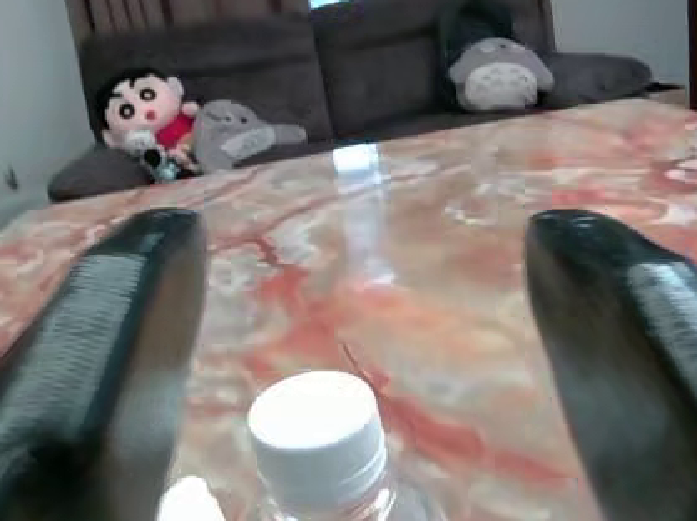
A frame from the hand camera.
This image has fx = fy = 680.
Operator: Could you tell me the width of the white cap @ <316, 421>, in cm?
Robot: 2.7
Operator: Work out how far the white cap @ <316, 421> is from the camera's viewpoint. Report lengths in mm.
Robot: 143
